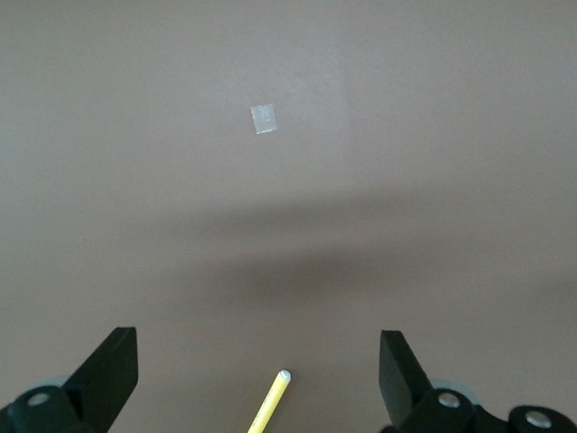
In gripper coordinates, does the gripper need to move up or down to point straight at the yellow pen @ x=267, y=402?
down

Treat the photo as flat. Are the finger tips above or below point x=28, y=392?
above

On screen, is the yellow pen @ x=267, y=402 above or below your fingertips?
below

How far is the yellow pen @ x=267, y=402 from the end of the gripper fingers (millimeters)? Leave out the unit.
379

